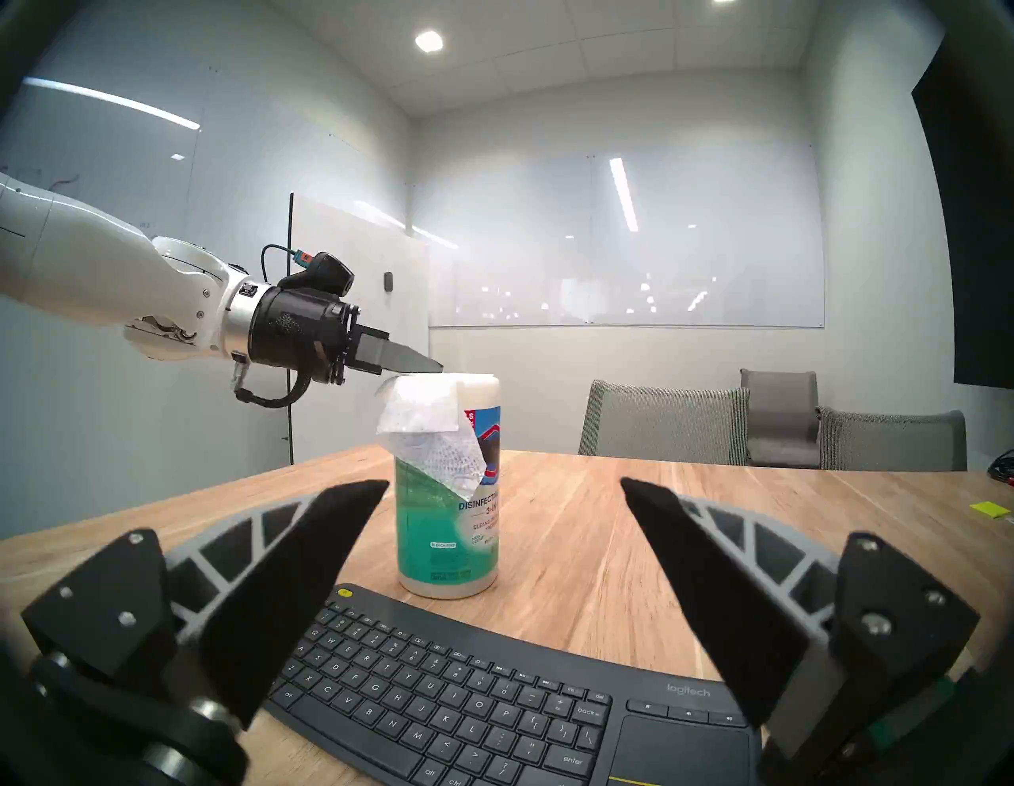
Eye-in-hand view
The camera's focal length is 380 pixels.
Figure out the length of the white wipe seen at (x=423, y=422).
10.5 cm

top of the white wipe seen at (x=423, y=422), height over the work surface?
20.8 cm

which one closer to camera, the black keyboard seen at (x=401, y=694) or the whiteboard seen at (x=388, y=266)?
The black keyboard

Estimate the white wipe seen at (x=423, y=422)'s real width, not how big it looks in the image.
7.4 cm

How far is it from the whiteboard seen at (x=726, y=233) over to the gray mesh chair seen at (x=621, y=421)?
190.6 cm

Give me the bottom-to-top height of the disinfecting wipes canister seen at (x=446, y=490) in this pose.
21.1 cm

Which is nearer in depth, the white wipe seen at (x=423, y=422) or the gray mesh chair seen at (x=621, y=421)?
The white wipe

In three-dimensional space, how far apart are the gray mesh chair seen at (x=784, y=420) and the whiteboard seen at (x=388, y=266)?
260.8 cm

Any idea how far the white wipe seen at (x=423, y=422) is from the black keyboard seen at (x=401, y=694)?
19.6 cm

